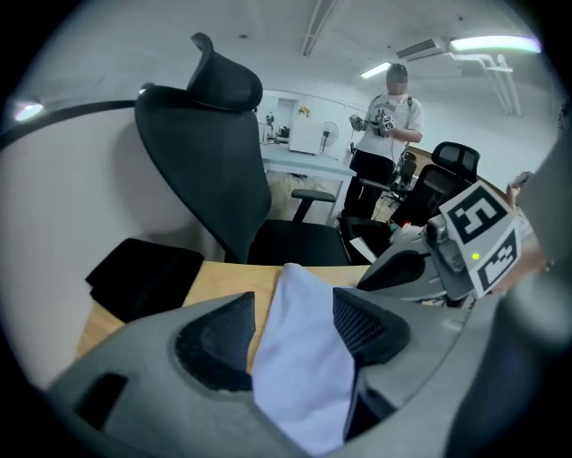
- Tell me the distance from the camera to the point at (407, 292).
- 11.3 centimetres
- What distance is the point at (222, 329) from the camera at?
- 5.5 centimetres
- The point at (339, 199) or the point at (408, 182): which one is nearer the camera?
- The point at (339, 199)
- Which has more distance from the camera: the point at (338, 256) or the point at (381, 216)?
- The point at (381, 216)
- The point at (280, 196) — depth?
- 209.6 centimetres
